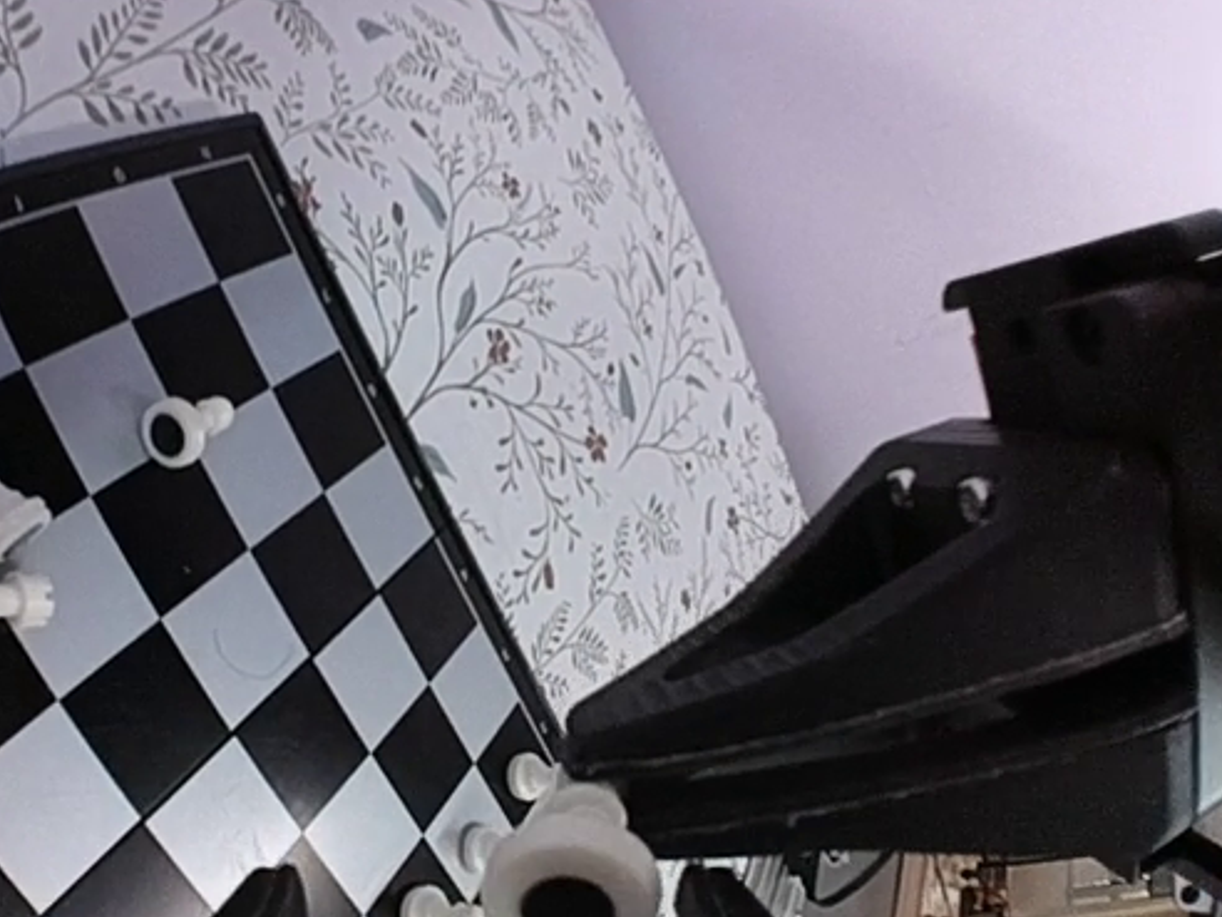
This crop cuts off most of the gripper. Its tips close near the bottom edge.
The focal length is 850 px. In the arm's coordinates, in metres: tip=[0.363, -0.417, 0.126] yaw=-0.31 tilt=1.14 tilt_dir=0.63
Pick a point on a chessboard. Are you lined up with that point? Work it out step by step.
Chessboard: pixel (274, 674)
Going straight down, the gripper lands at: (492, 906)
Error right in the picture ≈ 0.043 m, after correcting for the viewing angle (in raw pixels, the point is left of the landing spot)
Error up in the picture ≈ 0.042 m
Picture right, in the arm's axes = (cos(yaw), sin(yaw)) = (cos(-0.31), sin(-0.31)) = (0.952, -0.305)
Picture up, in the arm's axes = (-sin(yaw), cos(yaw)) = (0.305, 0.952)
Move = error right × picture right + error up × picture up = 0.043 × (0.952, -0.305) + 0.042 × (0.305, 0.952) = (0.054, 0.027) m
Target = tip + move = (0.363, -0.417) + (0.054, 0.027) = (0.417, -0.390) m
Distance to move = √(0.054² + 0.027²) = 0.060 m
Lined up (within 0.02 m)? 0.060 ≥ 0.02, so no
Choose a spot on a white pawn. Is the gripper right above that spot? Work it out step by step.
White pawn: pixel (13, 515)
Going straight down, the gripper lands at: (492, 906)
Error right in the picture ≈ -0.034 m
Error up in the picture ≈ 0.060 m
Picture right, in the arm's axes = (cos(yaw), sin(yaw)) = (cos(-0.31), sin(-0.31)) = (0.952, -0.305)
Picture up, in the arm's axes = (-sin(yaw), cos(yaw)) = (0.305, 0.952)
Move = error right × picture right + error up × picture up = -0.034 × (0.952, -0.305) + 0.060 × (0.305, 0.952) = (-0.014, 0.067) m
Target = tip + move = (0.363, -0.417) + (-0.014, 0.067) = (0.349, -0.350) m
Distance to move = √((-0.014)² + 0.067²) = 0.068 m
Lined up (within 0.02 m)? 0.068 ≥ 0.02, so no
